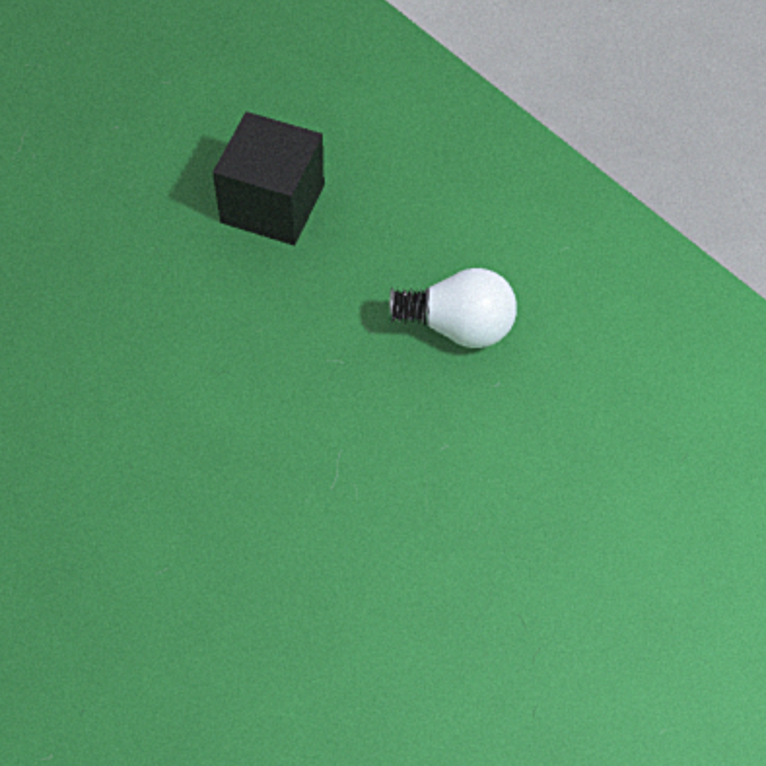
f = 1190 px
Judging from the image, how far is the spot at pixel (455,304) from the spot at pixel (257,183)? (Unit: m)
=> 0.159
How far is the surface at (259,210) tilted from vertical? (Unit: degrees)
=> 0
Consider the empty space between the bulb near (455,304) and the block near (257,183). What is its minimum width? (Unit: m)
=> 0.086
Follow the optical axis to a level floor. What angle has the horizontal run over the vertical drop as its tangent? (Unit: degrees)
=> 29
